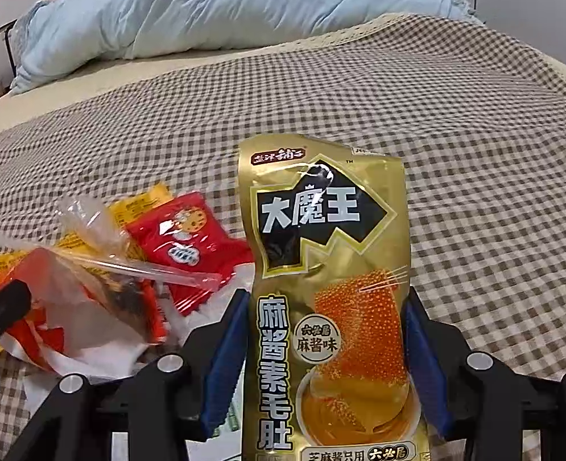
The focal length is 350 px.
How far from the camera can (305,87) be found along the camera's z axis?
470 millimetres

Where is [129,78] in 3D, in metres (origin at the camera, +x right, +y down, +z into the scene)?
(-0.357, -0.331, 0.685)

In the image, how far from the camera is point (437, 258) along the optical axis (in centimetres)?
21.5

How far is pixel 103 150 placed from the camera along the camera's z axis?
402 mm

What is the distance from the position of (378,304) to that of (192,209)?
18.3cm

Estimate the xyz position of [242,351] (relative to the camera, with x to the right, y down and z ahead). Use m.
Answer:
(-0.013, 0.036, 0.101)

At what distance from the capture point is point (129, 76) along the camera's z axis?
27.30 inches

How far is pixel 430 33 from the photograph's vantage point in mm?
540

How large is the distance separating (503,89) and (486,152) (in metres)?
0.200

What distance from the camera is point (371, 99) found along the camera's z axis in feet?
1.320

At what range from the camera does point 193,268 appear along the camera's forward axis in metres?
0.226

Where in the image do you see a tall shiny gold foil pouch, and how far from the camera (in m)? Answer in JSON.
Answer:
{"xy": [328, 317], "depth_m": 0.100}

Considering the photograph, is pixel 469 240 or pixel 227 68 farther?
pixel 227 68

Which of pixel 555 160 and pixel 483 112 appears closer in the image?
pixel 555 160

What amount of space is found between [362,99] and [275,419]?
393mm

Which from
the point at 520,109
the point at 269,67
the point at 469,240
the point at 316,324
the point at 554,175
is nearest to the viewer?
the point at 316,324

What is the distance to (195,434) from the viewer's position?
0.067m

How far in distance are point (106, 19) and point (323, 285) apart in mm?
1013
